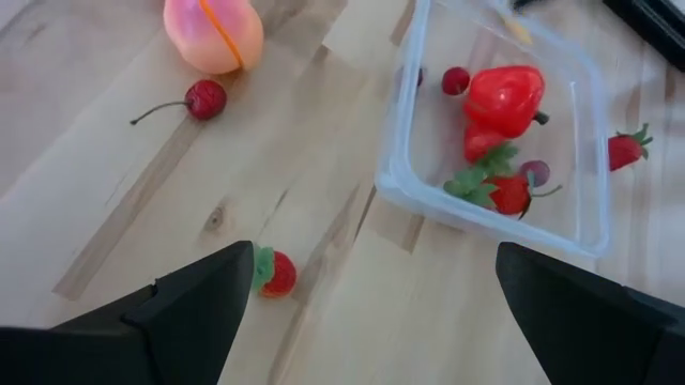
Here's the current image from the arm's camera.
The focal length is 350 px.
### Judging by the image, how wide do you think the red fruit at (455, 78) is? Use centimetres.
~2.2 cm

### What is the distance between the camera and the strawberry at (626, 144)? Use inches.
~13.4 in

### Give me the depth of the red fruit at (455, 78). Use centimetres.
~28.3 cm

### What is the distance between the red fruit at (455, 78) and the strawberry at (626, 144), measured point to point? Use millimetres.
~203 mm

